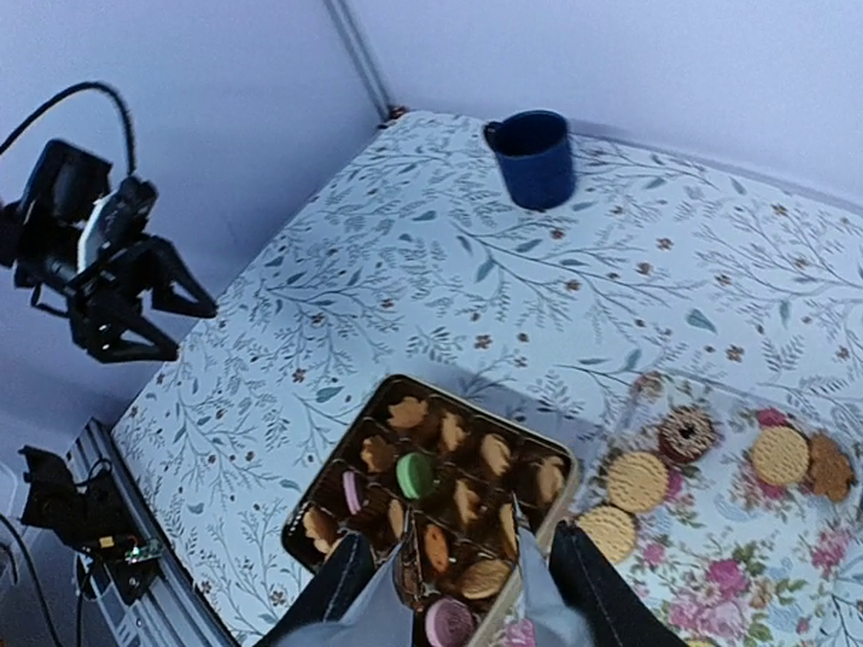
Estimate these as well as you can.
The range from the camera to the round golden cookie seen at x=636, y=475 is 0.331 m.
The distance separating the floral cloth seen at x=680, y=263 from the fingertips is 0.424 m.
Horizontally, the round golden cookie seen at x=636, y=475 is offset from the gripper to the right.
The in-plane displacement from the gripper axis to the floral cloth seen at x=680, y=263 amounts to 0.221 m to the right and 0.067 m down.
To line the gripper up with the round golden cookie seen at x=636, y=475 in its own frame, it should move 0.133 m to the right and 0.171 m down.
